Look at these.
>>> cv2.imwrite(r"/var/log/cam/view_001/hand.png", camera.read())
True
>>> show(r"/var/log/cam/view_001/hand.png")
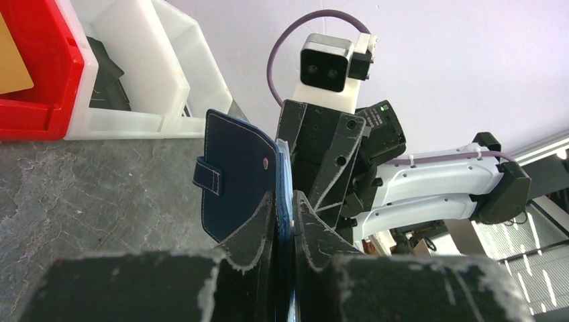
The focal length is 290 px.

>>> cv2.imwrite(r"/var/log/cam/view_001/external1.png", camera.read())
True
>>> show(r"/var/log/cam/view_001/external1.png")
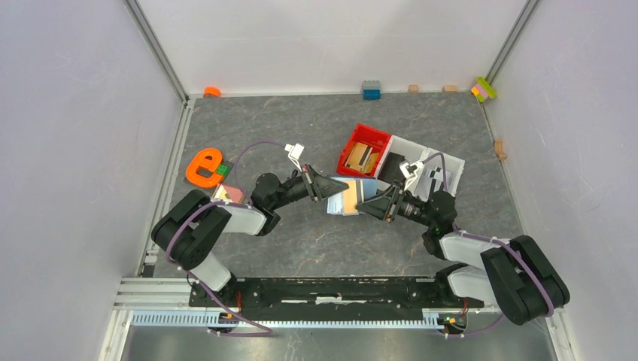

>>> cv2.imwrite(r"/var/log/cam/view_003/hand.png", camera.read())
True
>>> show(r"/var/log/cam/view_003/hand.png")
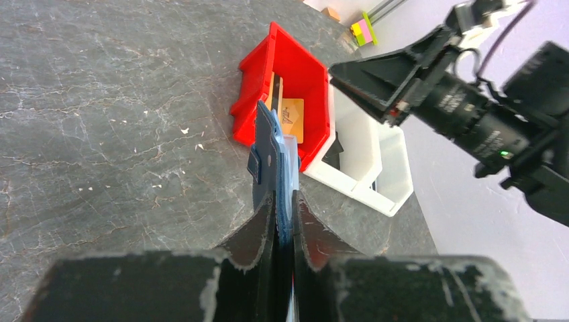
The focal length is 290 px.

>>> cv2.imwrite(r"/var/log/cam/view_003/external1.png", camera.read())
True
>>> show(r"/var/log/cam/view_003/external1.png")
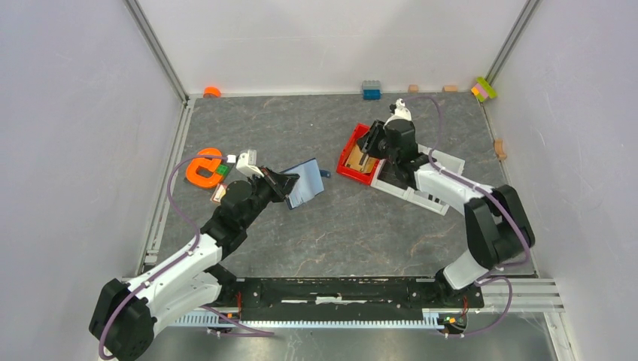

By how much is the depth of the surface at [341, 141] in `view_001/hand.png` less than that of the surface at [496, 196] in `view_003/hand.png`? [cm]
42.4
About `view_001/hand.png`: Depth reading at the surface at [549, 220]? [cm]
409.1
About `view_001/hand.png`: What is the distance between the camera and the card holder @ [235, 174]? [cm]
18.8
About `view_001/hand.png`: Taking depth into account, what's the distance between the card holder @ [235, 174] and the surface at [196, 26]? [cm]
35.4
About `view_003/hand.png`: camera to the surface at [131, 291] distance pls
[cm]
3.3
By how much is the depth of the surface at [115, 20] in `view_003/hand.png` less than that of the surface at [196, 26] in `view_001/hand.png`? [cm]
11.8
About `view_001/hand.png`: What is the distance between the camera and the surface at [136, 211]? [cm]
29.9
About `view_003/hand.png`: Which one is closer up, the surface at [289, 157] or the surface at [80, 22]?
surface at [289, 157]
